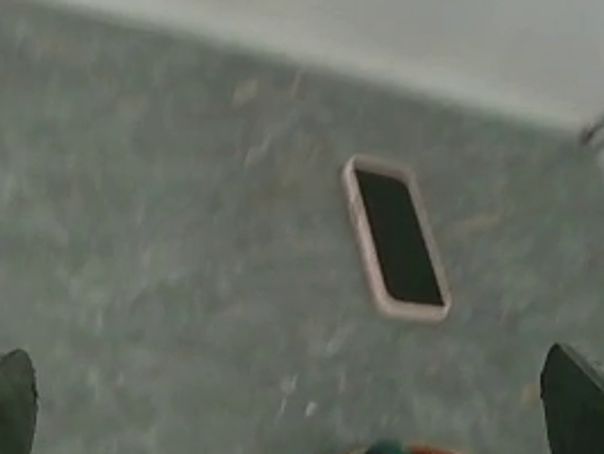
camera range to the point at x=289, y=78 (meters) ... 0.834
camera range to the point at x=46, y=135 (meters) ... 0.645
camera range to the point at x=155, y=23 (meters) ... 0.773
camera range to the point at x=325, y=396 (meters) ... 0.650
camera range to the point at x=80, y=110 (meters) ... 0.675
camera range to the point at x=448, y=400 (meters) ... 0.714
